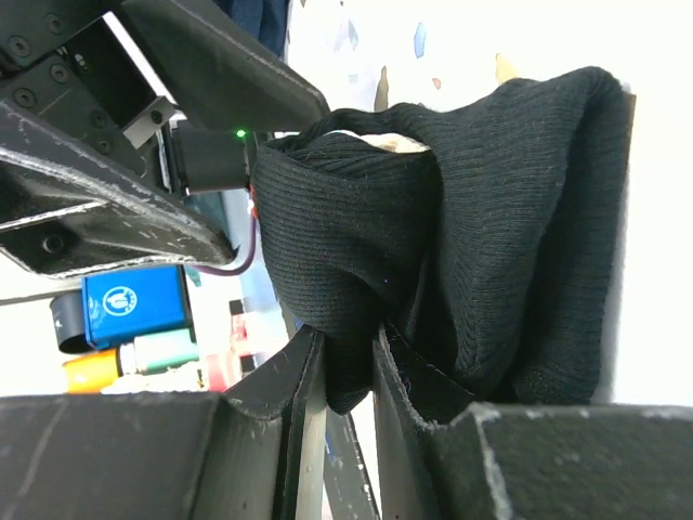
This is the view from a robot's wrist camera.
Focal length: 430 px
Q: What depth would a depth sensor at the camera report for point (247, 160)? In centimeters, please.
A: 35.2 cm
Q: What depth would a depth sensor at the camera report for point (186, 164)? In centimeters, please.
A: 33.6 cm
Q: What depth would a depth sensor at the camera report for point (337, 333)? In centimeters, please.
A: 11.7 cm
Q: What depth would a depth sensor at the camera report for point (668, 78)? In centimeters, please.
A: 6.4 cm
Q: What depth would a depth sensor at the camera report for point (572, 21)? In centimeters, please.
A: 7.8 cm
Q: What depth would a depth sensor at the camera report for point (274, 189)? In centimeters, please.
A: 11.0 cm
